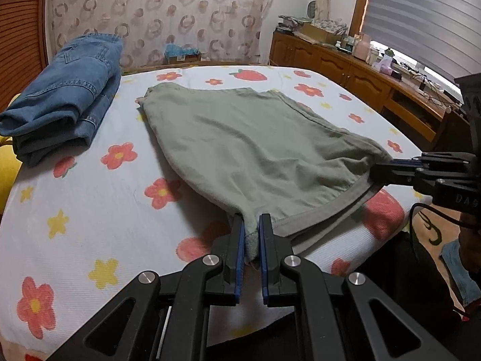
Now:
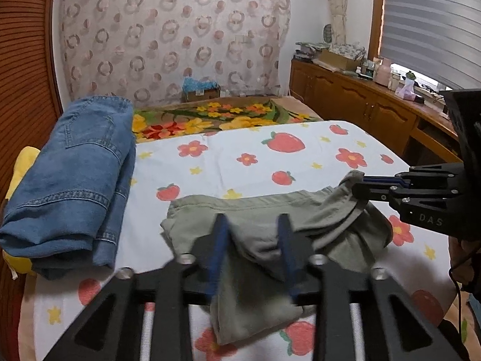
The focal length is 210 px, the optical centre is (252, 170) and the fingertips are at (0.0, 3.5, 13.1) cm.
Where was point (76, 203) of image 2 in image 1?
[72, 87]
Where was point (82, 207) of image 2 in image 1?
[77, 89]
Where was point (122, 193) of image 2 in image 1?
[106, 97]
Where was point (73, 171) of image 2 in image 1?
[72, 71]
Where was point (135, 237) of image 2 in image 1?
[114, 127]
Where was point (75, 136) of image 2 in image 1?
[73, 57]
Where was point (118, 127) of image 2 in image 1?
[111, 50]
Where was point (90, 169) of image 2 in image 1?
[87, 69]
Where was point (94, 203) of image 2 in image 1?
[86, 89]
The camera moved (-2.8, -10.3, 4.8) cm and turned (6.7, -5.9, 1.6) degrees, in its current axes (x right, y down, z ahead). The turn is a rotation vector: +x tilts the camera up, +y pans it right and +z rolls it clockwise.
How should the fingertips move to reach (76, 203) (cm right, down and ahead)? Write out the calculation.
Same point in image 1: (72, 87)
Lens distortion: too large to triangulate
Depth ~ 14.5 cm
Right of the camera ~ -16.9 cm
Down from the camera ~ 3.1 cm
From the fingertips = (right, down, depth) - fingertips = (-16.9, 3.1, 14.5) - (0.0, 3.5, 13.1) = (-16.9, -0.4, 1.4) cm
Between the fingers? no
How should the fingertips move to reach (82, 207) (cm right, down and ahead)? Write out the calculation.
Same point in image 1: (77, 89)
Lens distortion: too large to triangulate
Depth ~ 14.8 cm
Right of the camera ~ -16.2 cm
Down from the camera ~ 3.5 cm
From the fingertips = (right, down, depth) - fingertips = (-16.2, 3.5, 14.8) - (0.0, 3.5, 13.1) = (-16.2, 0.0, 1.7) cm
Between the fingers? no
